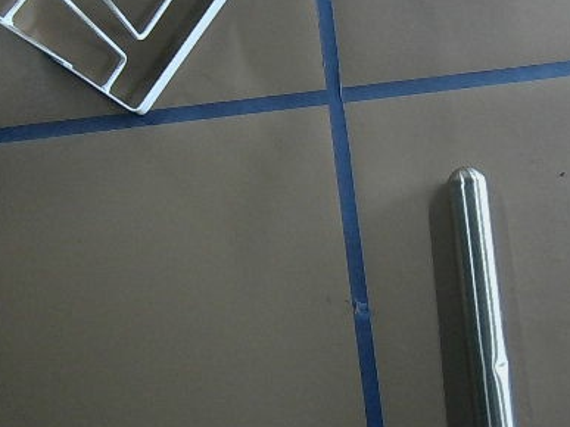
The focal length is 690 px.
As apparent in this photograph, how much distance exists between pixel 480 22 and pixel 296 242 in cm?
18.2

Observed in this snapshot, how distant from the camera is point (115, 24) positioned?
440 millimetres

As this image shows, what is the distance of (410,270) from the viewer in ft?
1.38

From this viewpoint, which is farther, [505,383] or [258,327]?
[258,327]

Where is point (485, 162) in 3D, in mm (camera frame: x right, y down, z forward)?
(125, -32, 419)

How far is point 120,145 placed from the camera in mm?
438

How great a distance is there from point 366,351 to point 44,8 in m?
0.30

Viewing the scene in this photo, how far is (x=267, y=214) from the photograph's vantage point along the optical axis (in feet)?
1.41

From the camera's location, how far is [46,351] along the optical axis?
437 mm

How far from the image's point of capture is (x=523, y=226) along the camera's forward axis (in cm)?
41.6

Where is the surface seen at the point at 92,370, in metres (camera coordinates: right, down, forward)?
(-0.116, 0.094, 0.434)

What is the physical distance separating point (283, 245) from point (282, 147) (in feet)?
0.20

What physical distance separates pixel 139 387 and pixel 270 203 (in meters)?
0.14

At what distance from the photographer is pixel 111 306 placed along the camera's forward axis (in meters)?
0.43

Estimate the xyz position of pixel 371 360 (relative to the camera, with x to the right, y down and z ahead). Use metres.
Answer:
(0.053, 0.089, 0.421)

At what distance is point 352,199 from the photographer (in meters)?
0.42

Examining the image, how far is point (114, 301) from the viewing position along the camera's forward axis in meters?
0.43

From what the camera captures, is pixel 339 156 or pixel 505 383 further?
pixel 339 156

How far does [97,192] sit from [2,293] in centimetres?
8.4

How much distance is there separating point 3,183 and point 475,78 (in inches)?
11.91

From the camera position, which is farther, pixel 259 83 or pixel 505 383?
pixel 259 83
